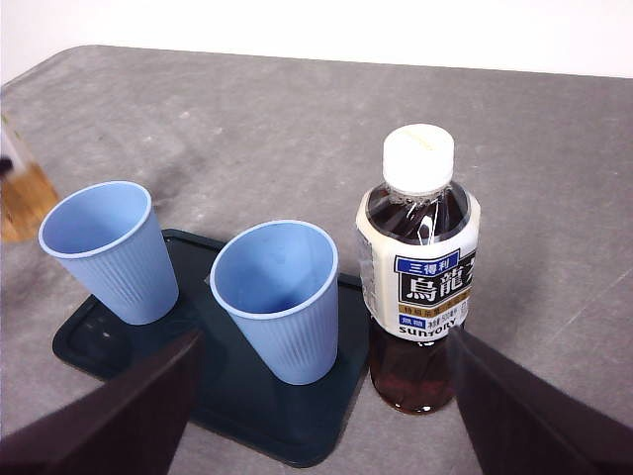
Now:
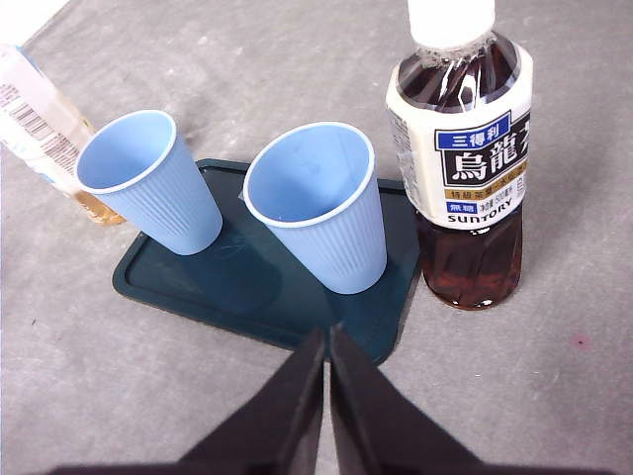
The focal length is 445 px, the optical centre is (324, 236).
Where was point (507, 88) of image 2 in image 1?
[458, 230]
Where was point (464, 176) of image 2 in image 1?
[416, 296]
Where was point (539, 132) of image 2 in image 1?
[483, 249]
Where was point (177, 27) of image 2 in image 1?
[161, 98]
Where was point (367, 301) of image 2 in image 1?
[313, 394]
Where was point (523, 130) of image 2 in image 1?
[469, 264]
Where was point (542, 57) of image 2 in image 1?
[489, 183]
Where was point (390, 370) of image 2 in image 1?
[328, 470]
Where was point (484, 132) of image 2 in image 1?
[436, 264]
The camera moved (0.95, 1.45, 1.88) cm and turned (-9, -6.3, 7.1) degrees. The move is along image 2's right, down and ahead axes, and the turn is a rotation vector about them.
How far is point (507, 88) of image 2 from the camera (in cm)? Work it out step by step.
Match in image 1: (458, 230)
Lens distortion: small
With the camera's turn undone = (458, 230) rotated by (9, 6.3, -7.1) degrees = (510, 137)
Shift in y = 137 - 88 = 49 px
Pixels from centre = 137 - 236 = -99 px
Depth = (focal length * move down - pixels from centre * move ahead) / shift = (445 * 1.45 - (-99) * 1.88) / 49 = (645.25 - (-186.12)) / 49 = 831.37 / 49 = 17.0 cm
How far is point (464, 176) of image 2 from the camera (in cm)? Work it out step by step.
Match in image 1: (416, 296)
Lens distortion: small
With the camera's turn undone = (416, 296) rotated by (9, 6.3, -7.1) degrees = (470, 211)
Shift in y = 211 - 176 = 35 px
Pixels from centre = 211 - 236 = -25 px
Depth = (focal length * move down - pixels from centre * move ahead) / shift = (445 * 1.45 - (-25) * 1.88) / 35 = (645.25 - (-47)) / 35 = 692.25 / 35 = 19.8 cm
